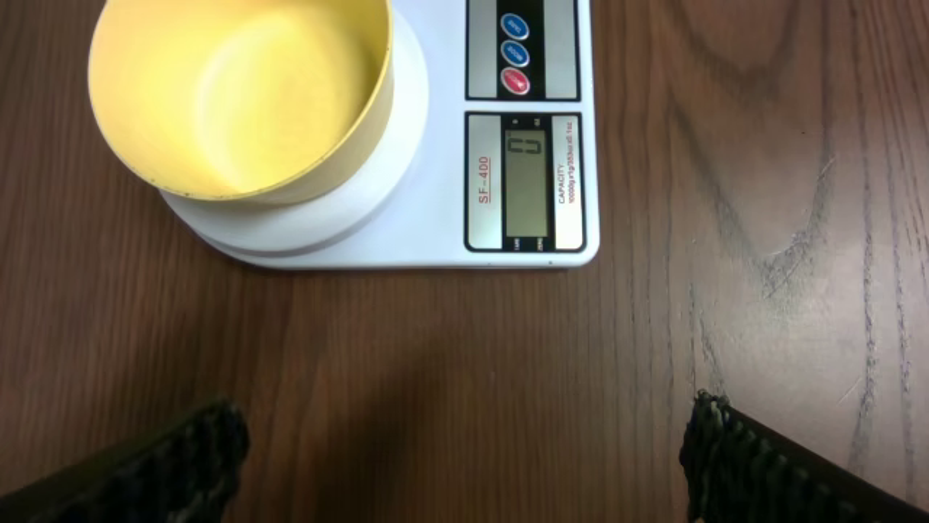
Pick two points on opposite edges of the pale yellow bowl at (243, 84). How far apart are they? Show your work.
Physical span ≈ 11.4 cm
Opposite edges: (92, 101), (391, 101)
Apparent span = 391 − 92 = 299 px
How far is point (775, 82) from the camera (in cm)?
23.2
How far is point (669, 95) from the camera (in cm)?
23.7
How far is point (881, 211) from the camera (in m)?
0.215
